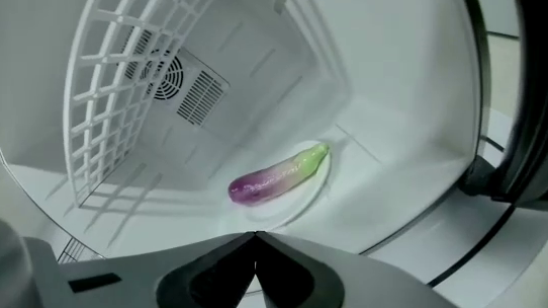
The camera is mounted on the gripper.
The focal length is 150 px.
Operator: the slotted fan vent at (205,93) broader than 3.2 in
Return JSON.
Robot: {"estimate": false}
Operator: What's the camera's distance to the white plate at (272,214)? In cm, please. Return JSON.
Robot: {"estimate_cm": 19.5}
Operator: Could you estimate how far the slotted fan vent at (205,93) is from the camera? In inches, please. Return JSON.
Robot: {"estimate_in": 8.7}
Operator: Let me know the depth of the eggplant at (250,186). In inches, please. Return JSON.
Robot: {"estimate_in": 7.9}
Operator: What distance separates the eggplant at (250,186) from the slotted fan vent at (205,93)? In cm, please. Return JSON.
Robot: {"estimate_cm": 15.7}
